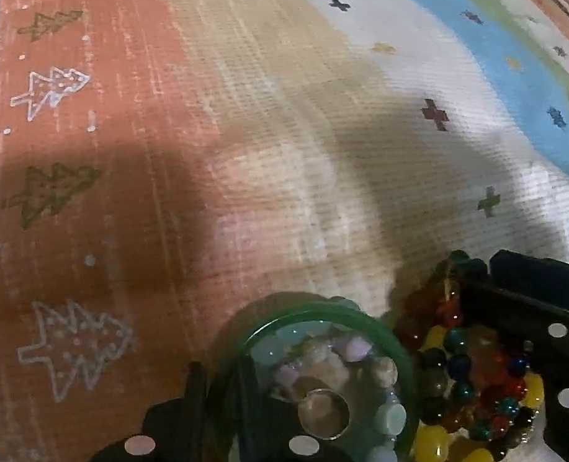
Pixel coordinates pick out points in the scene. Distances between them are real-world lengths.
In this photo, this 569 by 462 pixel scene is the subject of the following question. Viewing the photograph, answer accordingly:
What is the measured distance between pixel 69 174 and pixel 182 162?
0.046 meters

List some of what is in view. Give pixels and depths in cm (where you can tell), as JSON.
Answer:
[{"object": "blanket", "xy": [152, 152], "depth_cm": 14.5}, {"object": "metal ring", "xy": [326, 412]}, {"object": "green bangle", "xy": [313, 314]}]

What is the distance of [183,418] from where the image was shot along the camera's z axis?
3.13 inches

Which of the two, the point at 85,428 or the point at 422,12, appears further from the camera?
the point at 422,12

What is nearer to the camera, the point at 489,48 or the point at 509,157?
the point at 509,157

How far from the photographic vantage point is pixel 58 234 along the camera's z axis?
11.9 centimetres

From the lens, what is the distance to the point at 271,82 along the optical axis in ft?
0.586

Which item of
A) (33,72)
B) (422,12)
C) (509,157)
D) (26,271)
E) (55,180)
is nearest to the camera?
(26,271)

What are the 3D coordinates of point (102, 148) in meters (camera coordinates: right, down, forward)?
(-0.073, -0.036, 0.142)

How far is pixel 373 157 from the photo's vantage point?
0.165 m

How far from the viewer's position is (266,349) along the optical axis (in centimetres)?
11.5

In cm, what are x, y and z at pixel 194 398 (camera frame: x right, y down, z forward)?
(-2.2, 4.3, 8.9)

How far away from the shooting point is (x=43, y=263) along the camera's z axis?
0.113 metres

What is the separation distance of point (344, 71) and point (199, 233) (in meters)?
0.124

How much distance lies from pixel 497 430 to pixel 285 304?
0.324 ft

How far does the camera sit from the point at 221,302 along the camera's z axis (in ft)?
0.415

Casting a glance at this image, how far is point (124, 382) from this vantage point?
0.348ft

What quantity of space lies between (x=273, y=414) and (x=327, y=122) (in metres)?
0.129
